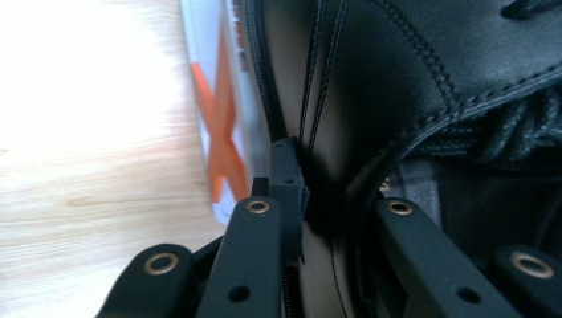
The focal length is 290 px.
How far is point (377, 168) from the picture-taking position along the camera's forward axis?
7.2 centimetres

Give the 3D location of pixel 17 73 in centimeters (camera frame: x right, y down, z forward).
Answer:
(-22.3, -7.3, 24.2)

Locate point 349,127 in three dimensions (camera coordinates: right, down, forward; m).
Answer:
(0.018, -0.009, 0.078)

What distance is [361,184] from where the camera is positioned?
0.075 m

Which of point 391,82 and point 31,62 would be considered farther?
point 31,62

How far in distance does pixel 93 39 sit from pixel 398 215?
0.300 meters

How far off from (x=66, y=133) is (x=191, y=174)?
0.383 ft

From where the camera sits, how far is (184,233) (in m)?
0.311

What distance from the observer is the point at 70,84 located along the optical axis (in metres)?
0.257

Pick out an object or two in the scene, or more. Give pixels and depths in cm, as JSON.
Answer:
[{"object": "shoe", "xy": [431, 80], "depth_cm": 6.8}]

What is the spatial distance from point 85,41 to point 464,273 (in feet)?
1.048

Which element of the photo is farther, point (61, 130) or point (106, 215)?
point (106, 215)

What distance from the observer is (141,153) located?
0.934 ft

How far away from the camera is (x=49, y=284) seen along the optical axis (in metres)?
0.268

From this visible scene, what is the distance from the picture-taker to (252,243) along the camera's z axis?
0.062 metres

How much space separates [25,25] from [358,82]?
30.1cm

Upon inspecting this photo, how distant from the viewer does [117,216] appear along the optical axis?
11.13 inches

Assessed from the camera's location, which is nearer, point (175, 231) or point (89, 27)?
point (89, 27)
